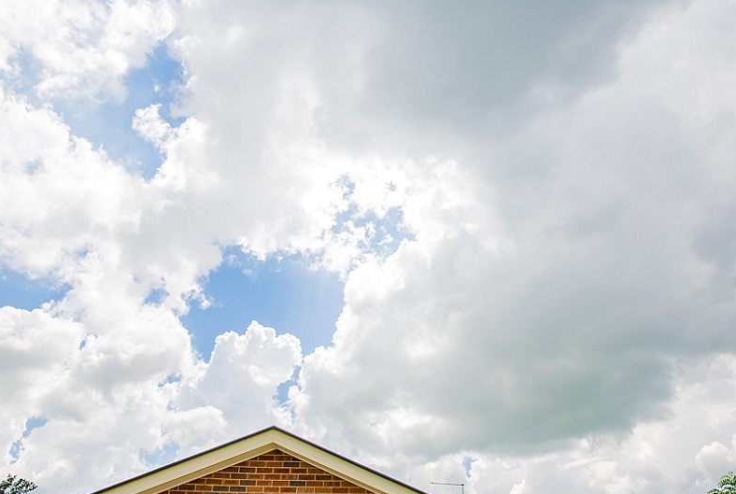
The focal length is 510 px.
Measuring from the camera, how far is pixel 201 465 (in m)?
8.92

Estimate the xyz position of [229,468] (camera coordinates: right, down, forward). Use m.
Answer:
(-2.51, 4.08, 9.12)

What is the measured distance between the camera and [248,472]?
9.12 metres

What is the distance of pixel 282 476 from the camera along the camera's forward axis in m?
9.09

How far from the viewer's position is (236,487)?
8.96 meters

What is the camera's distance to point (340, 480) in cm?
909

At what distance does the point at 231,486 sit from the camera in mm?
8967

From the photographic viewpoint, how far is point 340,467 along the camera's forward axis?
902cm

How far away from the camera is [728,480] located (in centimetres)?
1773

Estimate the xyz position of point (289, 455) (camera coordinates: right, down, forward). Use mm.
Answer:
(-1457, 3917, 9275)

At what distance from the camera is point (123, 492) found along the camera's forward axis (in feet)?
28.3

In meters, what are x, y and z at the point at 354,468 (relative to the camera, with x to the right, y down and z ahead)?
(-0.24, 4.05, 9.00)
